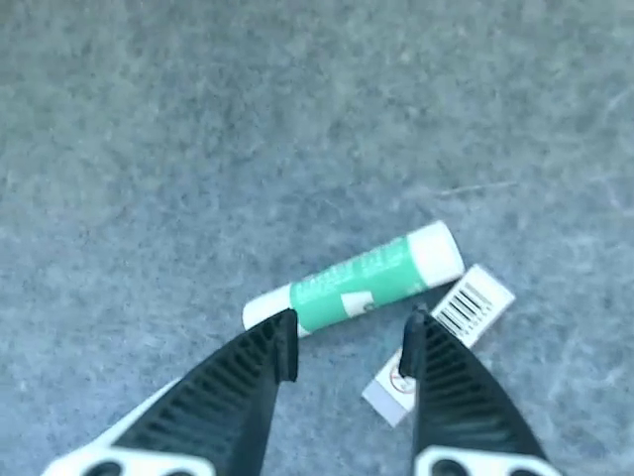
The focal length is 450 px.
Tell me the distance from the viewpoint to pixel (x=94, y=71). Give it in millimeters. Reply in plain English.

The z-distance from the camera to pixel (x=94, y=71) is 215 millimeters.

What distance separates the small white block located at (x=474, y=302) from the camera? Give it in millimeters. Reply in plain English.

Relative to the camera, the small white block located at (x=474, y=302) sits at a depth of 140 millimeters.

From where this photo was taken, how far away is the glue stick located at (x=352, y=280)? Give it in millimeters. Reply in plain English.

The glue stick located at (x=352, y=280) has a depth from the camera of 153 millimeters.

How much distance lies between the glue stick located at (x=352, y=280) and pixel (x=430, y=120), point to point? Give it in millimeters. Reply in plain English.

The glue stick located at (x=352, y=280) and pixel (x=430, y=120) are 63 millimeters apart.

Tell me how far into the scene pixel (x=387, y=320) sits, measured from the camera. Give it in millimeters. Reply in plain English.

Measured from the camera, pixel (x=387, y=320) is 166 millimeters away.

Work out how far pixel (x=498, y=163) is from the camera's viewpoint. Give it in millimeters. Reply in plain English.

Pixel (x=498, y=163) appears at a camera distance of 151 millimeters.

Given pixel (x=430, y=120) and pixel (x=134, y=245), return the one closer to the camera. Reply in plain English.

Measured from the camera, the closer of pixel (x=430, y=120) and pixel (x=134, y=245) is pixel (x=430, y=120).

